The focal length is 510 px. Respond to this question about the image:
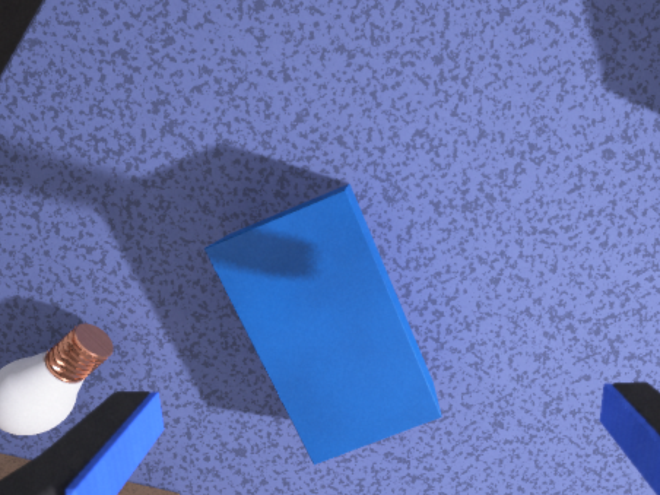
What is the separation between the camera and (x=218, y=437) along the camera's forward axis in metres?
0.223

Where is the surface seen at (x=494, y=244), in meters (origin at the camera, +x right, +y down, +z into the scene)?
(0.066, -0.001, 0.198)

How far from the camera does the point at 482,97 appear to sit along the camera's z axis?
0.188 metres

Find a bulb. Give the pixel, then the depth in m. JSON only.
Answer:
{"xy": [45, 383], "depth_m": 0.198}

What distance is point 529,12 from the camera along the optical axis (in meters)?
0.182

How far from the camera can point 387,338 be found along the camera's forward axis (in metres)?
0.177

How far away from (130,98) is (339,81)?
77 millimetres

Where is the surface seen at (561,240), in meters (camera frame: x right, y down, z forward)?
(0.092, -0.003, 0.195)

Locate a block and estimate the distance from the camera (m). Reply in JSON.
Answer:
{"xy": [327, 324], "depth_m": 0.178}

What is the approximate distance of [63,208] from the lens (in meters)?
0.210

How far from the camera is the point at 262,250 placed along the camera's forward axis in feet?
0.575

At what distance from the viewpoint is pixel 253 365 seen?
0.216 m

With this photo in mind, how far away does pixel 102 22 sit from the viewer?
0.643ft
